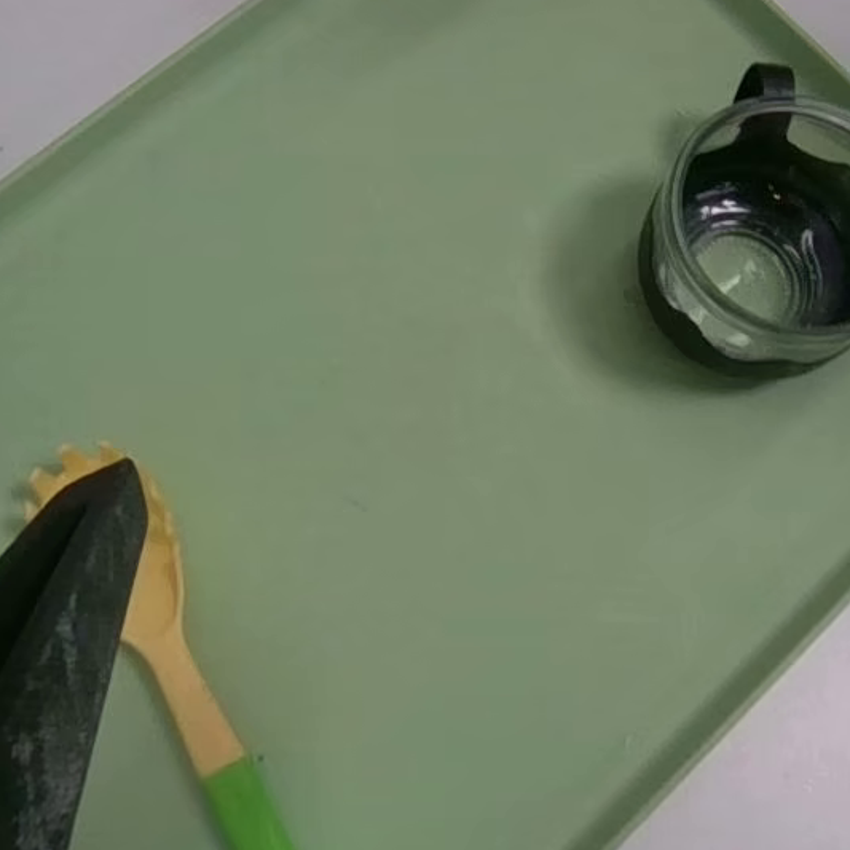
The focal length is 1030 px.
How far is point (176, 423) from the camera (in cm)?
31.1
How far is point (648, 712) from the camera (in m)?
0.306
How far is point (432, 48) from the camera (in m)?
0.346
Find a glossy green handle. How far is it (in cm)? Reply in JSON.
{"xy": [224, 763], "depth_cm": 28.0}
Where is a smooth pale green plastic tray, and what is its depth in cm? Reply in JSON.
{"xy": [413, 142], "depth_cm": 33.8}
